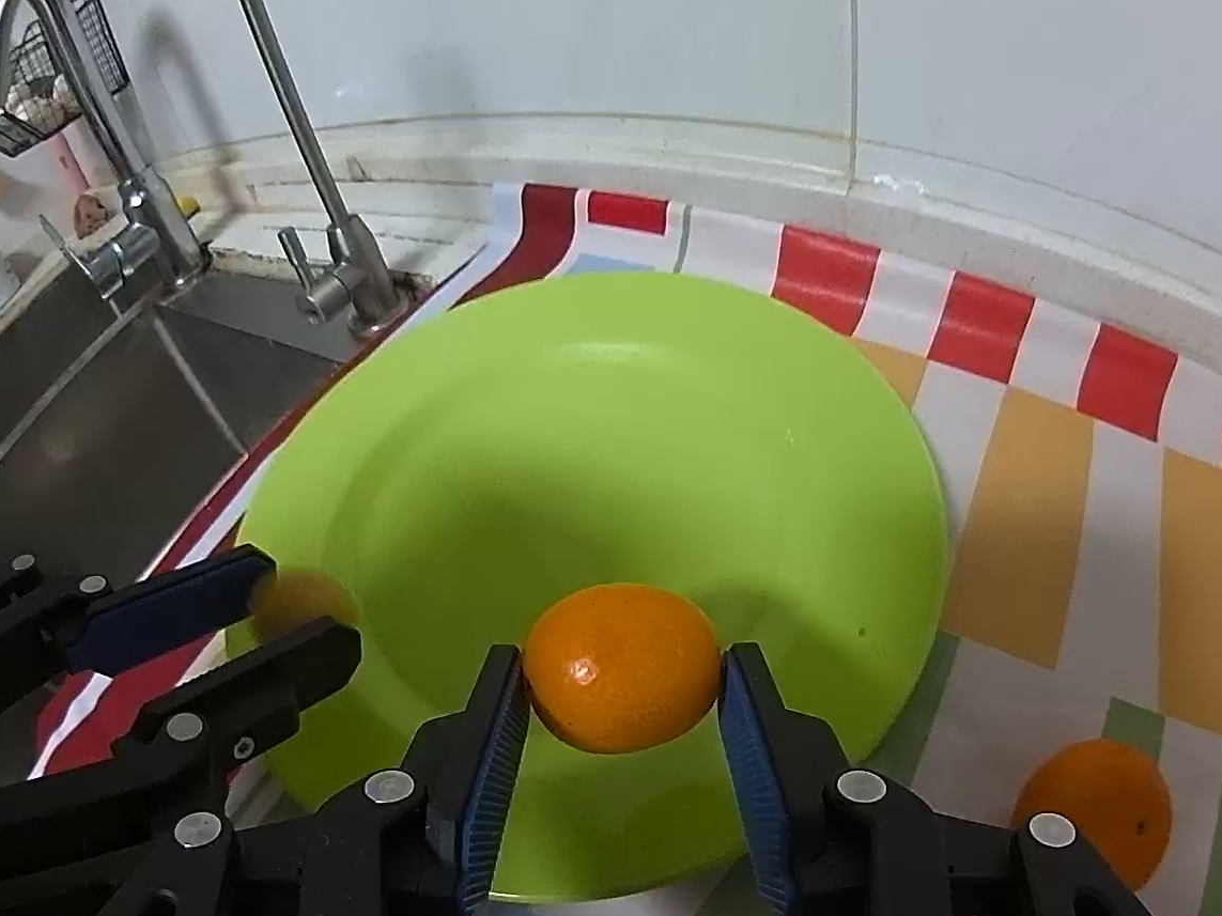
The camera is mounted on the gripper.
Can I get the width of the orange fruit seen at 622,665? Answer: 3.4cm.
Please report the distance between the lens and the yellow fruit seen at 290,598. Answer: 14.2cm.
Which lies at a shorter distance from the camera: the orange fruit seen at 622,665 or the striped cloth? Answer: The orange fruit.
